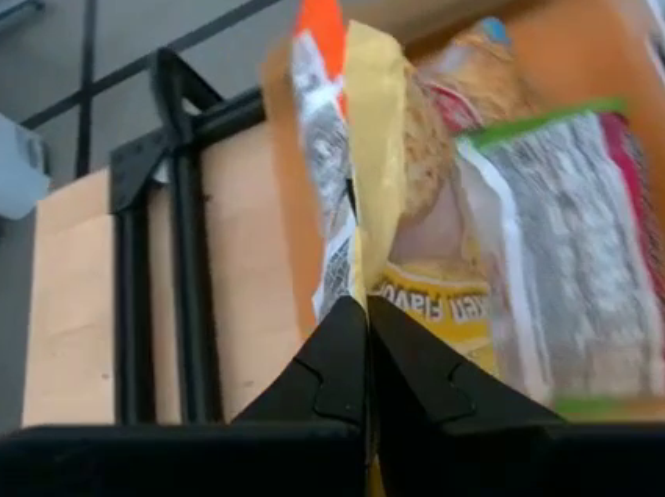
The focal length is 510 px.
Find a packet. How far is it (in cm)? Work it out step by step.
Pixel: (564, 157)
Edge pixels: (541, 118), (621, 395)
Size in the image = sqrt((621 - 541)^2 + (395 - 118)^2) = 288 px
Actual size: about 12.1 cm
Depth = focal length * actual size / size in the image = 510 * 12.1 / 288 = 21.4 cm
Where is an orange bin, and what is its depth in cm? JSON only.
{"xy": [581, 52], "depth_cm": 29.2}
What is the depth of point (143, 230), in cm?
40.8
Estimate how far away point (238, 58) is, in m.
1.68
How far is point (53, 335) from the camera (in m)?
0.45
